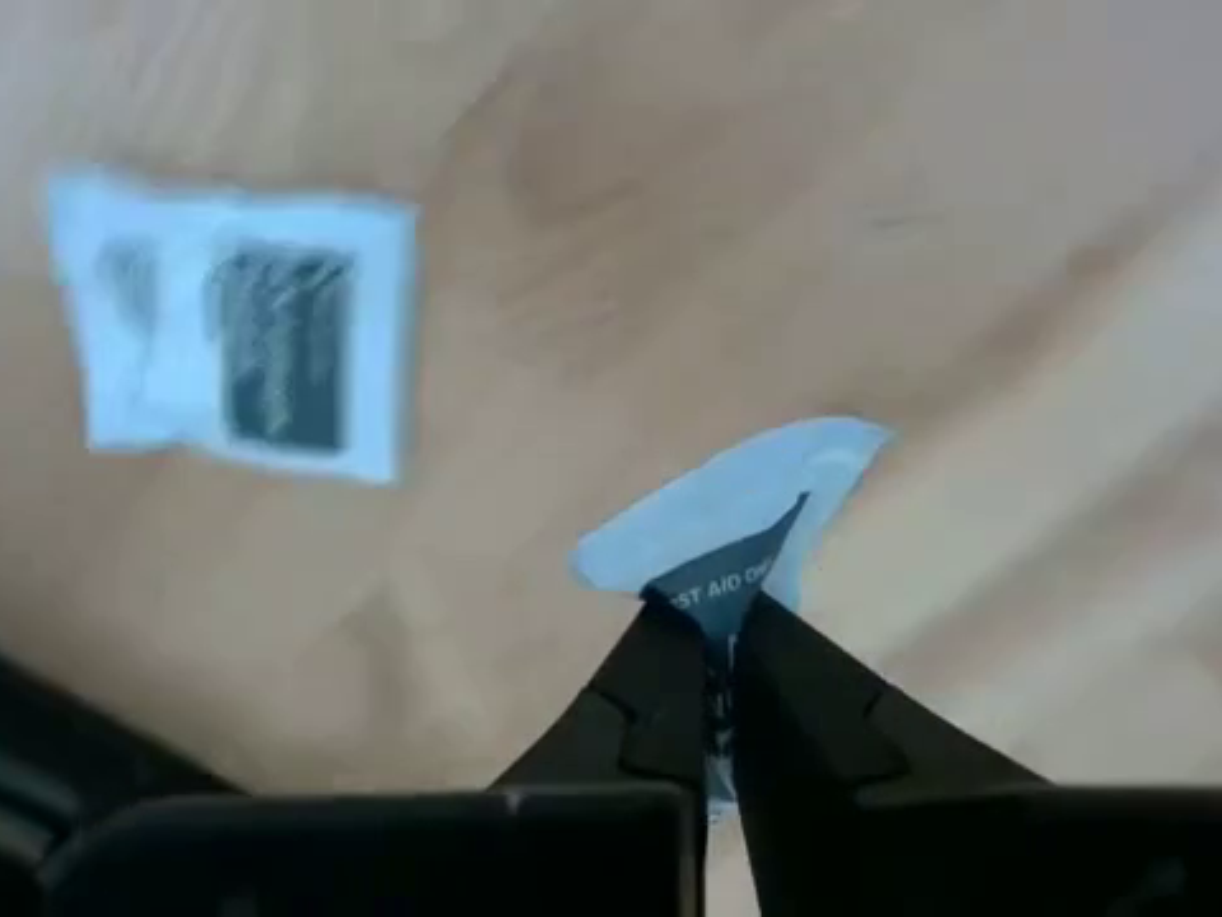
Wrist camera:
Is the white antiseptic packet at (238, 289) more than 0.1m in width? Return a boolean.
False
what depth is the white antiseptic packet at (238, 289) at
~0.139m
